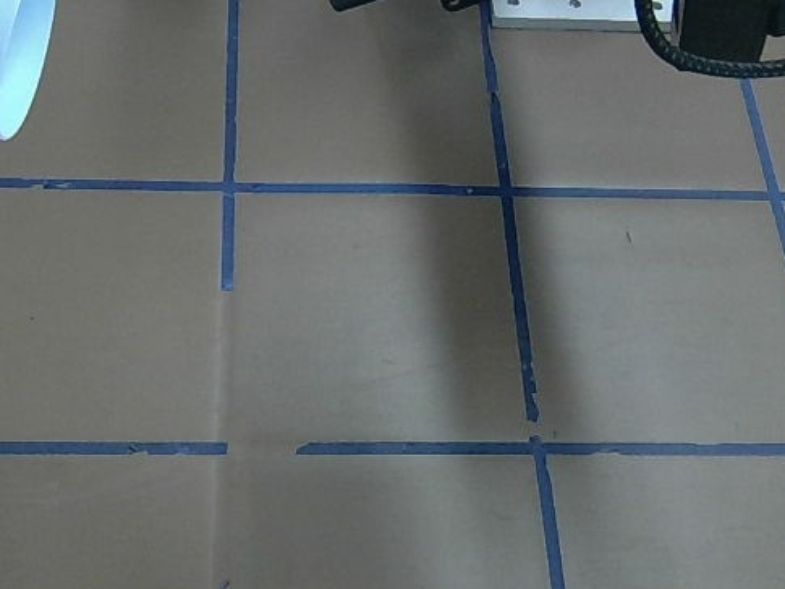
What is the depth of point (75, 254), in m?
0.930
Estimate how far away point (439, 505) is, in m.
0.836
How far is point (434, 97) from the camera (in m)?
1.031
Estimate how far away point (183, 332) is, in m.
0.900
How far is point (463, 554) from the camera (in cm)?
82.1
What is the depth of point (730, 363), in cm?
90.6
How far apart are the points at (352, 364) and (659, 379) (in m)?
0.246
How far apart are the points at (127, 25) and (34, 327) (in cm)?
31.7
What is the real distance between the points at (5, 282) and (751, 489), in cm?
60.5
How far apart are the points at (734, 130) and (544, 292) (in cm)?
26.1
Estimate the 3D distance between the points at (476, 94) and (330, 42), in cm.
14.4
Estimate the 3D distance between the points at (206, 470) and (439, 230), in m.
0.285
